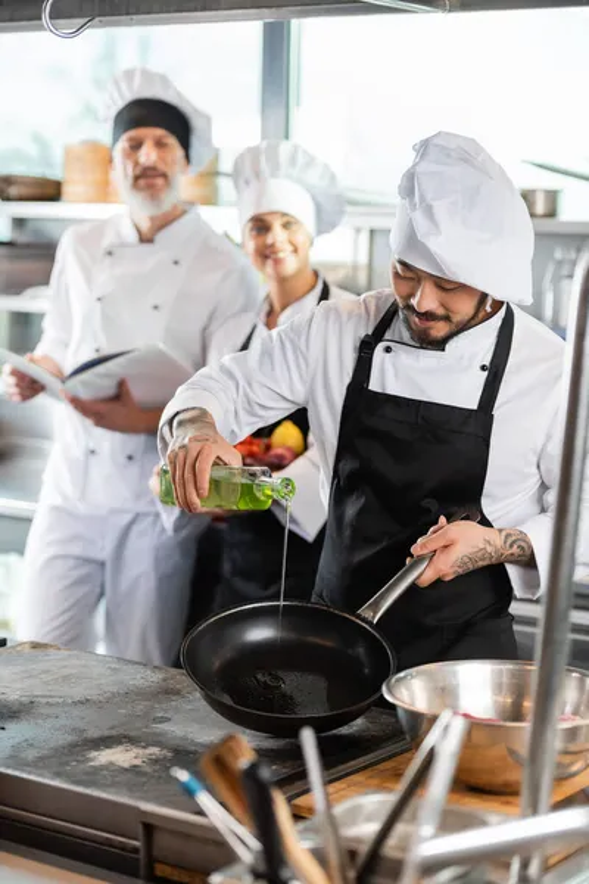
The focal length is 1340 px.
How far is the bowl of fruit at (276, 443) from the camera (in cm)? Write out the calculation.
Endpoints: (243, 462), (304, 434)
Physical size ≈ 18.3 cm
Size in pixels = √((304 − 243)² + (462 − 434)²) = 67 px
Distance = focal length × physical size / size in pixels = 1340 × 18.3 / 67 = 366.0 cm
